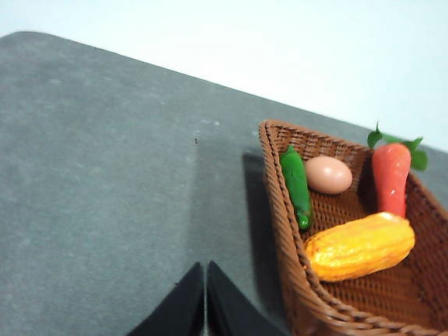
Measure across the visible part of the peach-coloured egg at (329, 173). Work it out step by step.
Real size ~ 4.5 cm
Opposite edges: (329, 156), (329, 194)
Size in the image = 194 - 156 = 38 px
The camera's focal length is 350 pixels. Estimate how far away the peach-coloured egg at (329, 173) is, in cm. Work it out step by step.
Depth = focal length * real size / size in the image = 350 * 4.5 / 38 = 41.4 cm
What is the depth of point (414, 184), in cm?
40.9
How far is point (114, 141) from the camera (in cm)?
41.8
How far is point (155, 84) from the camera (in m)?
0.62
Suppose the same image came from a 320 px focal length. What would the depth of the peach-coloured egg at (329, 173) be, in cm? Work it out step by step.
Depth = focal length * real size / size in the image = 320 * 4.5 / 38 = 37.9 cm
